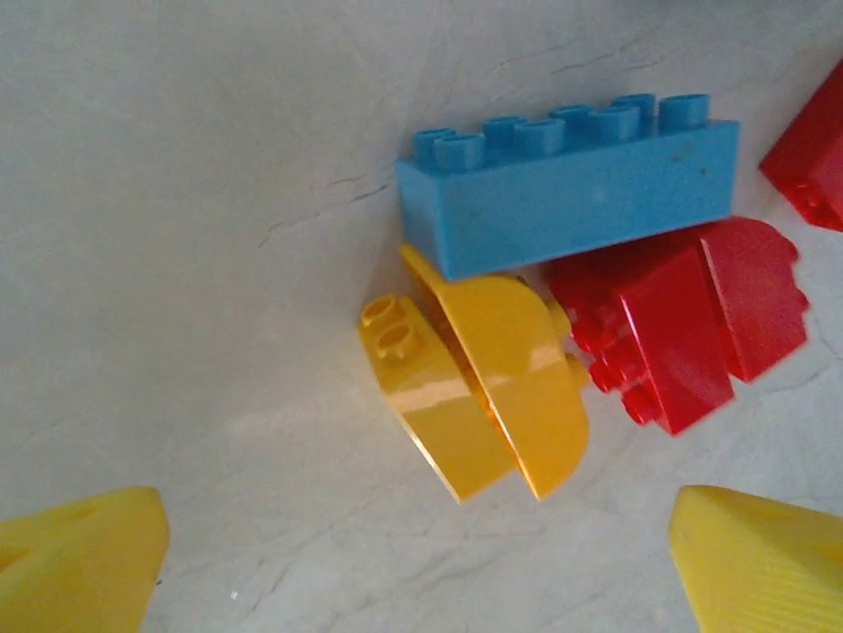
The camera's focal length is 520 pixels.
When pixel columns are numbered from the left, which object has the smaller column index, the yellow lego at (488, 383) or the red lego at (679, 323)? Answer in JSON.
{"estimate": "the yellow lego"}
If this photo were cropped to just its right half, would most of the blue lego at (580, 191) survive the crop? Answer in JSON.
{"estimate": "yes"}
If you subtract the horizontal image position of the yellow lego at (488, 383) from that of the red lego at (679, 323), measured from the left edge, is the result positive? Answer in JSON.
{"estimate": "yes"}
